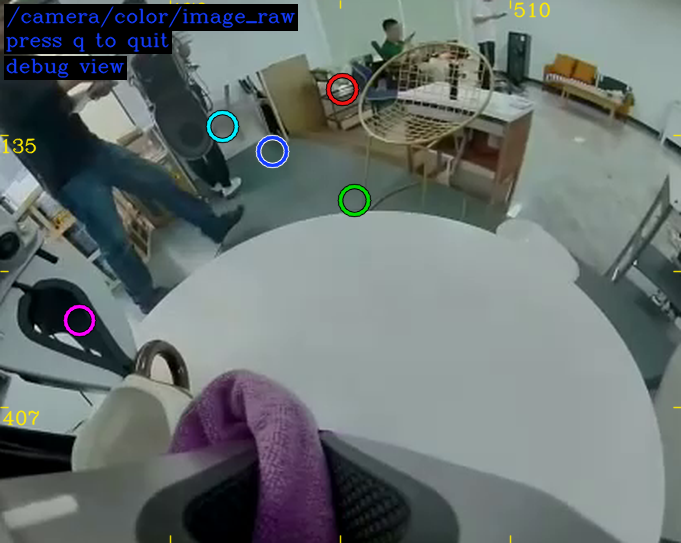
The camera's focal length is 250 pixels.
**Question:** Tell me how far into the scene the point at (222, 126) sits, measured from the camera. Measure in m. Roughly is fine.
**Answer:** Roughly 2.2 m

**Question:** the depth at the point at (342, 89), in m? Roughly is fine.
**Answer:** Roughly 2.7 m

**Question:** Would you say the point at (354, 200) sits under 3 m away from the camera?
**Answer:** Yes

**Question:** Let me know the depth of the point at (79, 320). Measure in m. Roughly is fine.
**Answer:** Roughly 0.1 m

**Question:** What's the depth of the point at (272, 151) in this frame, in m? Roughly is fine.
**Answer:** Roughly 2.3 m

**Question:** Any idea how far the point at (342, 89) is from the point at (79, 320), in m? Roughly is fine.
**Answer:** Roughly 3.4 m

